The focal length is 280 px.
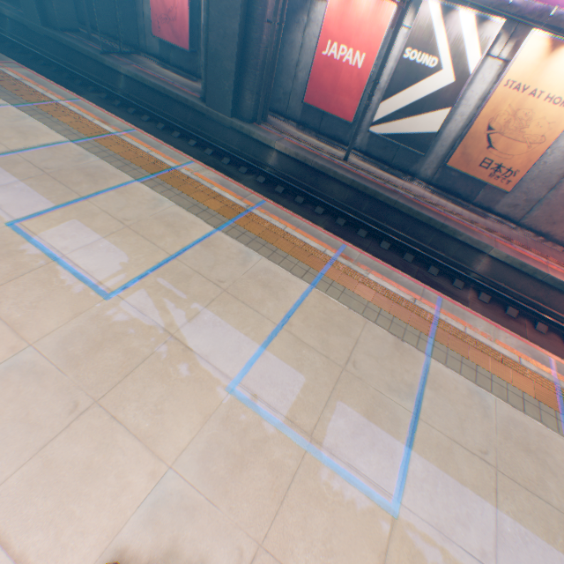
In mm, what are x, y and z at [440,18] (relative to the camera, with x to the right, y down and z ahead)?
(5421, -9045, 9664)

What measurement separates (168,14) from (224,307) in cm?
1717

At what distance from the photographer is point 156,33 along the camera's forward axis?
15.3 m

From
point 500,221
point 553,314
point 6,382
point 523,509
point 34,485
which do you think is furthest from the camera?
point 500,221

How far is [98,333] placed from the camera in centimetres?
492

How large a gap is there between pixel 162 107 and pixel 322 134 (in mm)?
8588

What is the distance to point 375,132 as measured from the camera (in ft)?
41.1

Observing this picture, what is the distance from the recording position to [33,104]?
9984 millimetres

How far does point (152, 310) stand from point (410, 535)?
5483 millimetres

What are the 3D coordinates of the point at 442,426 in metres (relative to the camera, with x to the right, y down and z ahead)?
(2.99, 2.68, 5.24)

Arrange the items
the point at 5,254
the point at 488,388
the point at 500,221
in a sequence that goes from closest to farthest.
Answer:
the point at 5,254
the point at 488,388
the point at 500,221

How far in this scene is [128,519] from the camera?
3.45 m

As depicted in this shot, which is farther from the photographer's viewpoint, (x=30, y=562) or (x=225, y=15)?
(x=225, y=15)

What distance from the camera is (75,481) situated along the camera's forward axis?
3.57 m

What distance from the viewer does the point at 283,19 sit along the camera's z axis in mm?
11398

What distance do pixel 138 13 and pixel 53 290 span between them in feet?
62.5

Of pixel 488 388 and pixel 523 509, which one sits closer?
pixel 523 509

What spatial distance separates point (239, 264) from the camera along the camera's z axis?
6879mm

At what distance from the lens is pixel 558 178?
10.8 m

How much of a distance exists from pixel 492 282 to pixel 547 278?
1.71 m

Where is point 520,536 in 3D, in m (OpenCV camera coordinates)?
(3.64, 3.88, 4.30)

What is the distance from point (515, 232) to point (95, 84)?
21918mm
